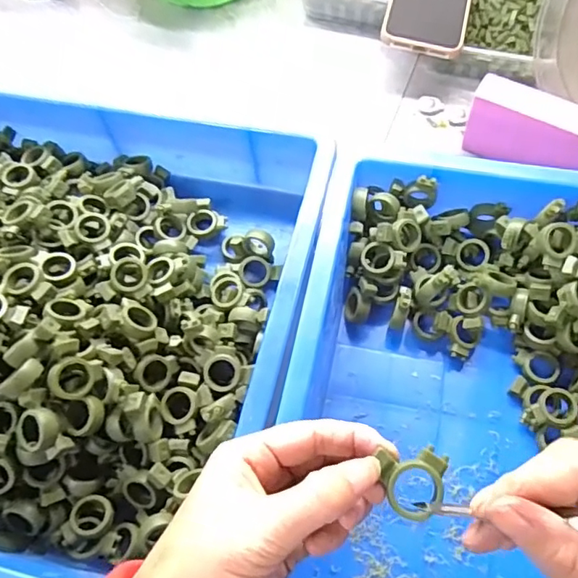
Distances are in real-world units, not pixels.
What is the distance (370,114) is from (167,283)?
0.939 ft

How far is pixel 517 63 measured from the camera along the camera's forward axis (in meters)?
0.533

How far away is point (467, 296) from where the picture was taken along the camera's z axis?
420 mm

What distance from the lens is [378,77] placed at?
0.582 m

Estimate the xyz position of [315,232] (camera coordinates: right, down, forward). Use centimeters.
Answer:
(2.0, -4.2, 39.9)

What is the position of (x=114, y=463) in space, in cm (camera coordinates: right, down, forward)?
(-12.4, 12.5, 38.8)

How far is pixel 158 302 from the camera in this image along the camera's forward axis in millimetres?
416

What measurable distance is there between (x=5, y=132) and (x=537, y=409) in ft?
1.721

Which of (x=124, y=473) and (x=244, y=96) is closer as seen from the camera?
(x=124, y=473)

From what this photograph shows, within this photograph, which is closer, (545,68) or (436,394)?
(436,394)

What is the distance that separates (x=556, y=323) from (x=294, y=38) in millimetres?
439

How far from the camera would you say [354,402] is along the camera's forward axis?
409 mm

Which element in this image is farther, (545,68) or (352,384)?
(545,68)

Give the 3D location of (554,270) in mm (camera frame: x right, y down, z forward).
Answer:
(194, -14, 381)

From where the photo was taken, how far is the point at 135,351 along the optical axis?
384 millimetres

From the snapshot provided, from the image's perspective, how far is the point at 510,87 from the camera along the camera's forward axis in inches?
17.99

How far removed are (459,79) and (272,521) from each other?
1.617ft

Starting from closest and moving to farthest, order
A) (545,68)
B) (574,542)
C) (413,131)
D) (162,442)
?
(574,542) < (162,442) < (545,68) < (413,131)

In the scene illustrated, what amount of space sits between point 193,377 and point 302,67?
381 mm

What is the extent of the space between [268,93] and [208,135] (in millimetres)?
132

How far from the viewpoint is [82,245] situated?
0.431m

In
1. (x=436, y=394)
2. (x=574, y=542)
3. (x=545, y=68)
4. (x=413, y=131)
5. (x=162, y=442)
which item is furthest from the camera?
(x=413, y=131)

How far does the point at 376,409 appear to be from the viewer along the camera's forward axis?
405 mm
